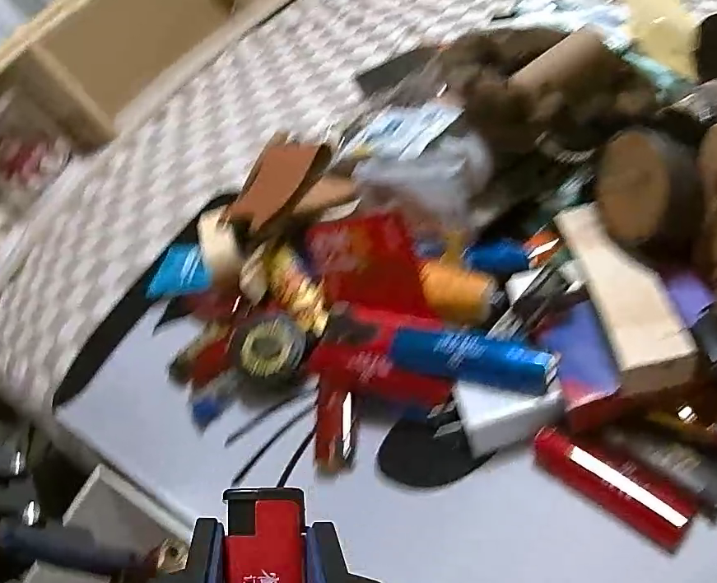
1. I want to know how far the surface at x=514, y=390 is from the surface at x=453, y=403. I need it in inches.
1.2
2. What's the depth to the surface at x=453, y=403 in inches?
9.1
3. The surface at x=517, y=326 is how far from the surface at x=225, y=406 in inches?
7.4
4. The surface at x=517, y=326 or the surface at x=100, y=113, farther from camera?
surface at x=100, y=113
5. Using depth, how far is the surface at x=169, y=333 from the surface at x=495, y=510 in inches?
11.4
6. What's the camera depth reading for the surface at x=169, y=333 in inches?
15.1
